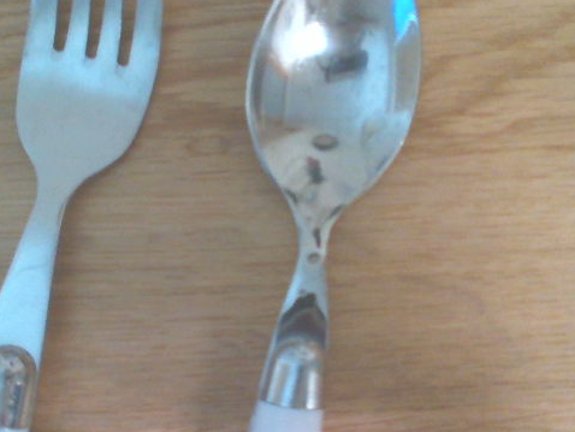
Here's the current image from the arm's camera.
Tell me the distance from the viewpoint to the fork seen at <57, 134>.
149 mm
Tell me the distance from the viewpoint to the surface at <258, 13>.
158 mm
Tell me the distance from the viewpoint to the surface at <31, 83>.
151 mm
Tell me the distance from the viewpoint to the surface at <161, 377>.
148 mm
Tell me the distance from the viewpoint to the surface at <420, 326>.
153 mm
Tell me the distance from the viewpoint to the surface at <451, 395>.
152 mm
